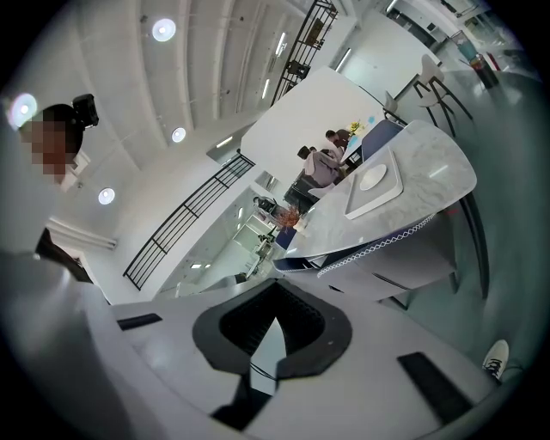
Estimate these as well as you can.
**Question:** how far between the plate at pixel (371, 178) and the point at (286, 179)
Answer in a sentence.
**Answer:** I get 4.38 m.

